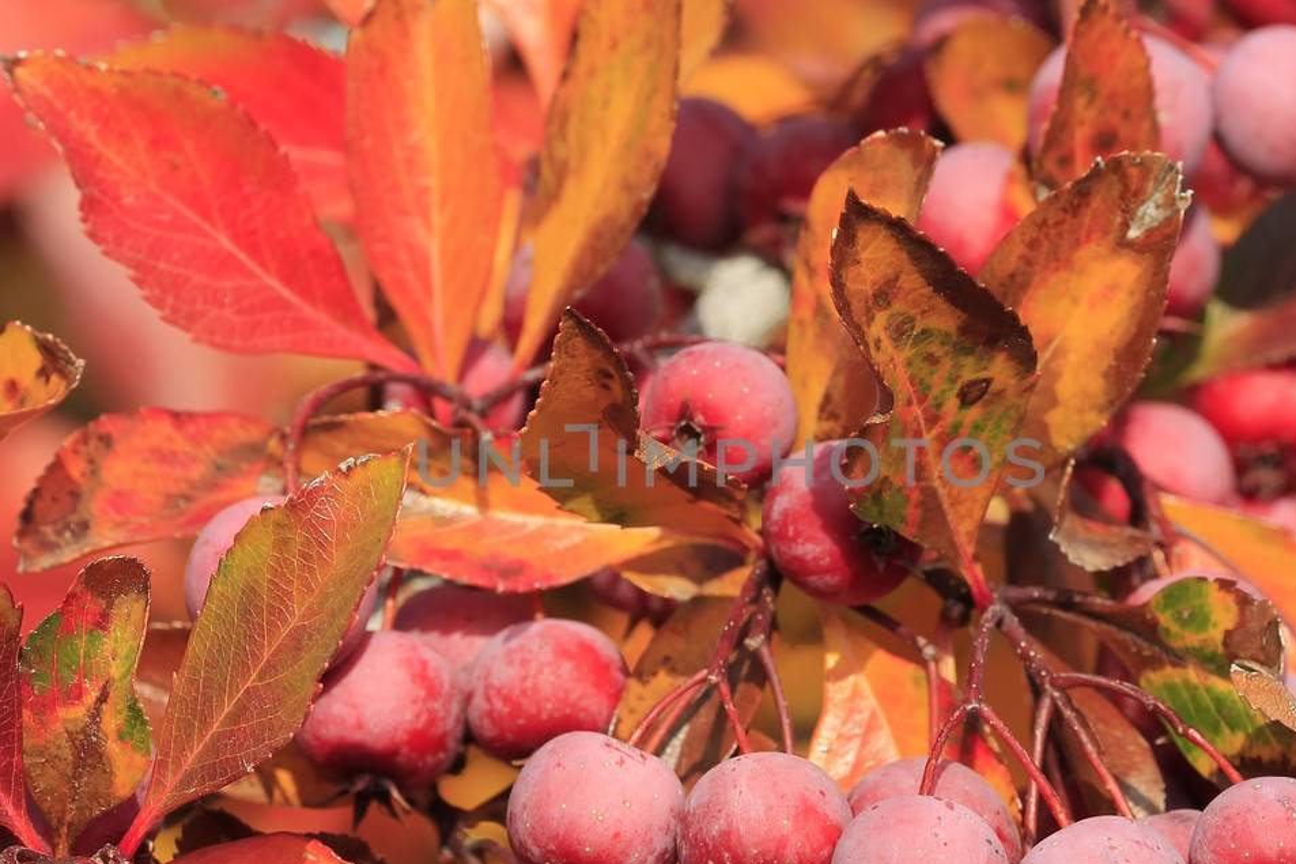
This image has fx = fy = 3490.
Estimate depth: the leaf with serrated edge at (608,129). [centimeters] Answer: 22.8 centimeters
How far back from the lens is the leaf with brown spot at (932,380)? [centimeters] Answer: 20.7 centimeters
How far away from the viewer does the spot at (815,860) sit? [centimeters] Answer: 20.1 centimeters
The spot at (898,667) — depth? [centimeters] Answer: 22.1 centimeters
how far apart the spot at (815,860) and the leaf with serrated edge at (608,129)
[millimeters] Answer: 54 millimeters
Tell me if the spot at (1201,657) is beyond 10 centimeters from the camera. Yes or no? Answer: yes
